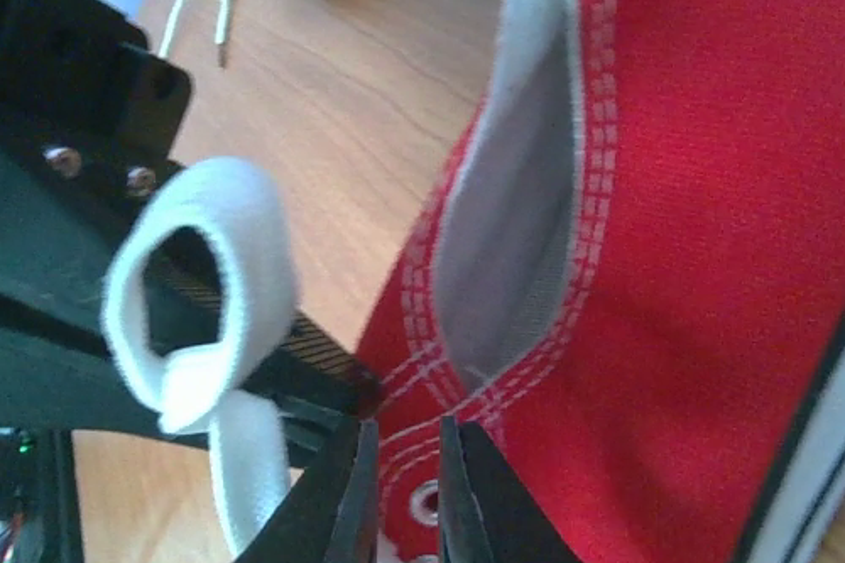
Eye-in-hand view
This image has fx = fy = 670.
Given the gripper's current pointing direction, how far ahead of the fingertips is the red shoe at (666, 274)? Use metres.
0.012 metres
